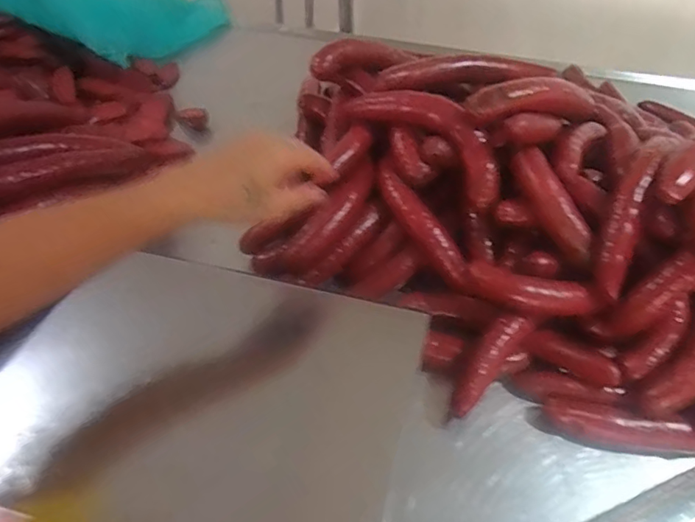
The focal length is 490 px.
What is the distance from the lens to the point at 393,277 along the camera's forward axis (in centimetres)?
61.0

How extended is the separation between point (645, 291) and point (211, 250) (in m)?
0.551

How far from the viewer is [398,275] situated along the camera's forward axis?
608 mm

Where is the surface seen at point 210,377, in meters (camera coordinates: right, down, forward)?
(-0.156, 0.134, 0.572)

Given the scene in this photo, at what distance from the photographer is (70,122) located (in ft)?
2.492

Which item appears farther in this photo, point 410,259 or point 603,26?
point 603,26

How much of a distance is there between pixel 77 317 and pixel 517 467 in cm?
45.2

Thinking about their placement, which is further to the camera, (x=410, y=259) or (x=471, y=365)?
(x=410, y=259)

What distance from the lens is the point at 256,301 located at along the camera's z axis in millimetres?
554

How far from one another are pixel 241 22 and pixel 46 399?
0.952 m

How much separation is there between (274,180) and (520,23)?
213.0 centimetres

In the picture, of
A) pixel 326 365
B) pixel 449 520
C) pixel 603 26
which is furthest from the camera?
pixel 603 26

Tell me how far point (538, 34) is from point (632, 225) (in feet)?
6.426

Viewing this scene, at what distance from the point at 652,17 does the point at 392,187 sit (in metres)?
2.033

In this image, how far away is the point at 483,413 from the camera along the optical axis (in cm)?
52.5

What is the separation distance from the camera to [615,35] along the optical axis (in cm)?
203.2

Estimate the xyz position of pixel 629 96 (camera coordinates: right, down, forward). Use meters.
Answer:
(0.638, -0.371, 1.069)

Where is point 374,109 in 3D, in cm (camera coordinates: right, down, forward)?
(3.5, -19.4, 62.6)

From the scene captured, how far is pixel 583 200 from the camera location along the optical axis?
1.777ft

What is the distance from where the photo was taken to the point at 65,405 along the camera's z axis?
1.616 ft

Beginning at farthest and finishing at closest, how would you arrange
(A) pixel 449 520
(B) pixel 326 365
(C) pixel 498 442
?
(B) pixel 326 365 → (C) pixel 498 442 → (A) pixel 449 520

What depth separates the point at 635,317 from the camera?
19.65 inches

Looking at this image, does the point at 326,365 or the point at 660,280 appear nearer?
the point at 660,280
